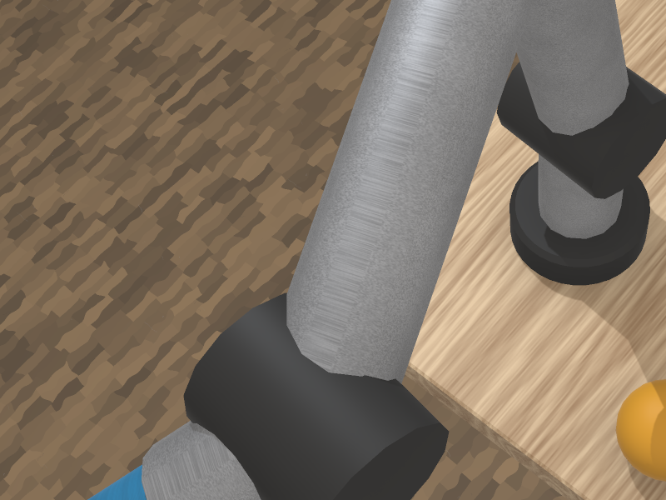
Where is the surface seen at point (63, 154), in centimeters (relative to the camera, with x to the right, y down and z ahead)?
(-48.2, -17.1, 199.1)

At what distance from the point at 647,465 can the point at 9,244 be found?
4.735ft

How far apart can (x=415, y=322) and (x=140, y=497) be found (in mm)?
136

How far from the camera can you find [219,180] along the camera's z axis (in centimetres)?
191.0

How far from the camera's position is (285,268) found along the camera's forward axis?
1.802 m

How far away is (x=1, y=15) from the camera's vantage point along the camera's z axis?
218.9cm

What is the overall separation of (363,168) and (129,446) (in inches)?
52.41

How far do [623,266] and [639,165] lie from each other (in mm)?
105

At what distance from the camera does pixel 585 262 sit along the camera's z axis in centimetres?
76.8

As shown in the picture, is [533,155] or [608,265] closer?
[608,265]

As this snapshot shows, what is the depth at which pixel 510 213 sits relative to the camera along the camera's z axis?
798 mm

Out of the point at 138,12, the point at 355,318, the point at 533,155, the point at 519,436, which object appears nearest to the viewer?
the point at 355,318

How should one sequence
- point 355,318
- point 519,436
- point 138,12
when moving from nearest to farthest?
point 355,318, point 519,436, point 138,12

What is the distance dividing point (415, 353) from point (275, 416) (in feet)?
1.228

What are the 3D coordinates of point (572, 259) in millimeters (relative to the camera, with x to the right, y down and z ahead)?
(166, 7, 769)

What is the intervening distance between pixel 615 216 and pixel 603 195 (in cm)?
8.4

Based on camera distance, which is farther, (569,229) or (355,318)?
(569,229)

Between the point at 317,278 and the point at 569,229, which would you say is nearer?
the point at 317,278

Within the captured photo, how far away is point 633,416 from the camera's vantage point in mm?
690

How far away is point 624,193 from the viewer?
0.788 metres

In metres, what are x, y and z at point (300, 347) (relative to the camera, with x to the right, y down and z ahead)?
(-0.013, 0.038, 0.436)

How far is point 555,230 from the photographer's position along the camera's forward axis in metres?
0.780

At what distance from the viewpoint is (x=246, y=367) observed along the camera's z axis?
0.435 m
